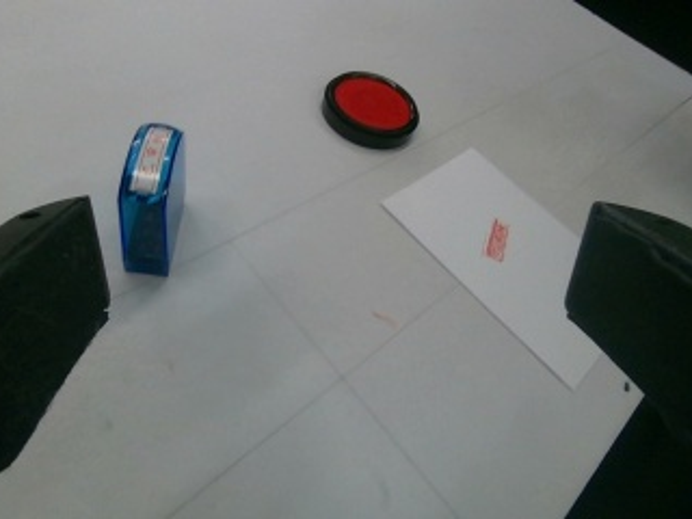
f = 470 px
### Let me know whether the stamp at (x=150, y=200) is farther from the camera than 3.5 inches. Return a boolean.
true

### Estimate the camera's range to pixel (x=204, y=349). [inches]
I'd estimate 8.2 inches.

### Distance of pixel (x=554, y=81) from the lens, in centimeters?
44.9 centimeters, roughly.

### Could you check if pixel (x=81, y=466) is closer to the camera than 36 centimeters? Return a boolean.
true

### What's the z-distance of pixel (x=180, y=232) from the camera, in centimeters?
Its depth is about 23.9 centimeters.

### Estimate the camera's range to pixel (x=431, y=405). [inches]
Estimated at 8.9 inches.

